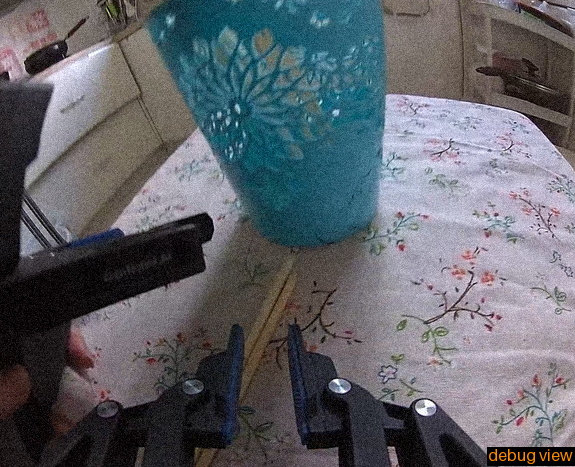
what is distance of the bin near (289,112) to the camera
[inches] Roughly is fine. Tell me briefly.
4 inches or so.
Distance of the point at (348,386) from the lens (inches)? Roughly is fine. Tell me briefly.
3 inches, roughly.
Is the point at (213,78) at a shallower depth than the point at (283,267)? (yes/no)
yes
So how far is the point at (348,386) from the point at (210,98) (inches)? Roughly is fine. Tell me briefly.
Roughly 5 inches in a straight line.
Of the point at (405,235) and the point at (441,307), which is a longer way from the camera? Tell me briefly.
The point at (405,235) sits farther back.
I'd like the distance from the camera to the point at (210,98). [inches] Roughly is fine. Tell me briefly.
Depth: 4 inches.
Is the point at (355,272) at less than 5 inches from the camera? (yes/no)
no
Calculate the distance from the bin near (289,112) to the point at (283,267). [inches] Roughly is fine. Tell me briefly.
The distance is about 4 inches.
